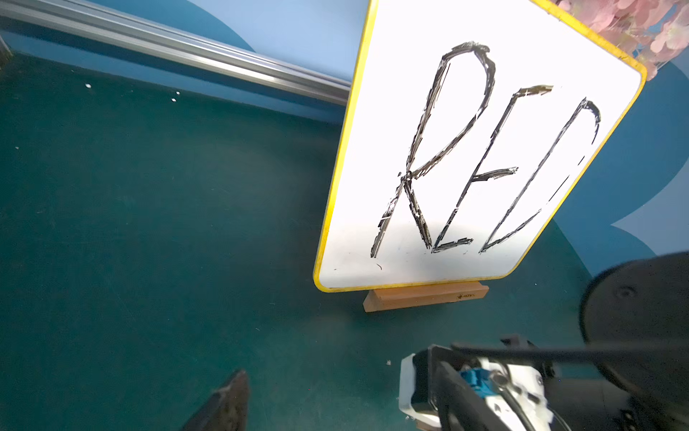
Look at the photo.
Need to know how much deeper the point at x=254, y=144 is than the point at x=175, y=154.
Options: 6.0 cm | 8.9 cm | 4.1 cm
6.0 cm
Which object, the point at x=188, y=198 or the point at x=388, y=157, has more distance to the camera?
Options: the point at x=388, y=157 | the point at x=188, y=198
the point at x=188, y=198
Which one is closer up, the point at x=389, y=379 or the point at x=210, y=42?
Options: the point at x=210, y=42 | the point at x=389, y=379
the point at x=389, y=379
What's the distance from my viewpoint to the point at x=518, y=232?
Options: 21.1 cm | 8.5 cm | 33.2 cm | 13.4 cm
33.2 cm
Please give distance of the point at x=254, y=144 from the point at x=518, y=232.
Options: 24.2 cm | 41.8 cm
41.8 cm
